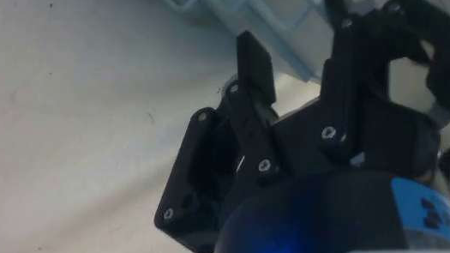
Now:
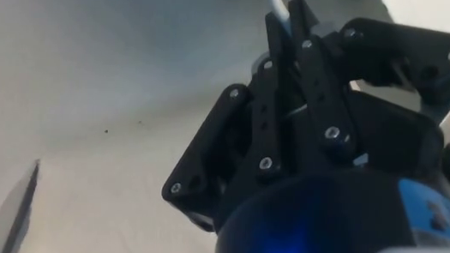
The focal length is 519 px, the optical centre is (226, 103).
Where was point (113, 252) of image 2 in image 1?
out of view
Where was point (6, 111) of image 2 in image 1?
out of view
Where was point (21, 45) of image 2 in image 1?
out of view
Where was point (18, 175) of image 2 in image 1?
out of view
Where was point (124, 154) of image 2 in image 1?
out of view
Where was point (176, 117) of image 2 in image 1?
[80, 231]
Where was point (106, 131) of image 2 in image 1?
out of view
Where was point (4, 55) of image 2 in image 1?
out of view
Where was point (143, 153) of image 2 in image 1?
out of view
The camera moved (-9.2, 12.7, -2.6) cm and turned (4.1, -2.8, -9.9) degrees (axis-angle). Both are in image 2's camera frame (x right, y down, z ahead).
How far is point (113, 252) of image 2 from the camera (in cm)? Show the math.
Match in image 1: out of view, so can't triangulate
Depth ≈ 57.4 cm
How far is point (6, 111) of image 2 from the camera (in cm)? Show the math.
Match in image 1: out of view, so can't triangulate
Depth ≈ 49.3 cm
